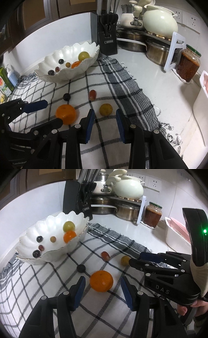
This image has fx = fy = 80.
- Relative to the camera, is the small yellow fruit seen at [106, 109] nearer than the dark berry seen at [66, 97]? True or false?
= True.
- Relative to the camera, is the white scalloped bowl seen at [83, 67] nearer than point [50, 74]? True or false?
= True.
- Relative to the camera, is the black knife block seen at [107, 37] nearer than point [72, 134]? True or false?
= False.
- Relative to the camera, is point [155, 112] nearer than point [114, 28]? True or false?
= True.
